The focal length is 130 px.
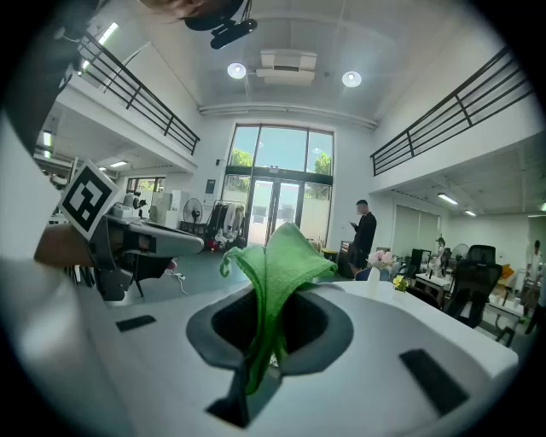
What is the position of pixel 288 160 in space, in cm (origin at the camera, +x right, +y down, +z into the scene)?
(49.4, -170.8, 373.1)

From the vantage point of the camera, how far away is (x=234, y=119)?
11.847ft

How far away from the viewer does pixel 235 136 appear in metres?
3.808

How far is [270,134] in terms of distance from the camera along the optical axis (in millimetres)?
3796

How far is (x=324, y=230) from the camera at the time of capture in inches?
140.93

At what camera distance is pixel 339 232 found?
3273 millimetres

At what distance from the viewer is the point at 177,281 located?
1497 millimetres

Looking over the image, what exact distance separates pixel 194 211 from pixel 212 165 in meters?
1.624

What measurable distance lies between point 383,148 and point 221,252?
5249 mm

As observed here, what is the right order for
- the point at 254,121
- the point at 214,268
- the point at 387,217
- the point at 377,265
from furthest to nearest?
the point at 254,121, the point at 387,217, the point at 214,268, the point at 377,265

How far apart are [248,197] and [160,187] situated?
368.2 centimetres

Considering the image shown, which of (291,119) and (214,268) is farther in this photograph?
(291,119)

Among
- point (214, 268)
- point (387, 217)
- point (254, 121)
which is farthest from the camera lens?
point (254, 121)

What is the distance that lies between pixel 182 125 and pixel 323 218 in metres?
4.986

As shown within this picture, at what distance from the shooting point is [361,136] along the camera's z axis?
3272 mm

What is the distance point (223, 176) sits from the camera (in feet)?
12.161

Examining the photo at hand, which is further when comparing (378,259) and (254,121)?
(254,121)

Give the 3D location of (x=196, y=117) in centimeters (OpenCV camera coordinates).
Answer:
(-251.9, -326.5, 326.2)

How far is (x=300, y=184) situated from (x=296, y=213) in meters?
0.872

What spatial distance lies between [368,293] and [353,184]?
11.463 feet

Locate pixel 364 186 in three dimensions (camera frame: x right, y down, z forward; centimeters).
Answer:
(268.9, -85.4, 323.2)

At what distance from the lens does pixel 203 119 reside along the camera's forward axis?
3.625 meters

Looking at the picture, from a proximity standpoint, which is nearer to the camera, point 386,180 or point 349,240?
point 386,180
